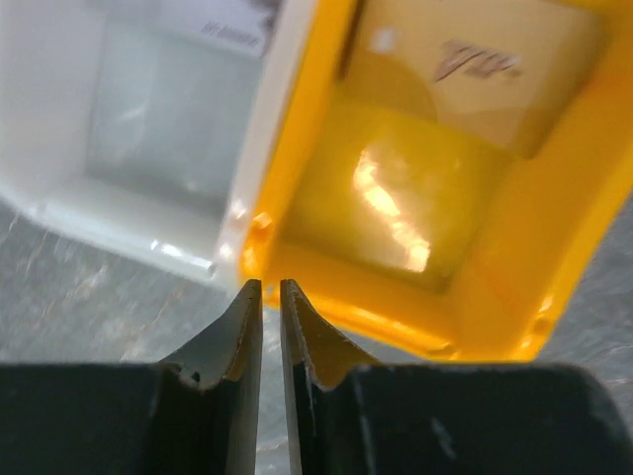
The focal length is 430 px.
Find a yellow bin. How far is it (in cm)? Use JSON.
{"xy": [485, 111], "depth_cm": 17.8}
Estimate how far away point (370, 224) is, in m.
0.234
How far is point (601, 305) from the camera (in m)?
0.233
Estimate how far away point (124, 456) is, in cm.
2.9
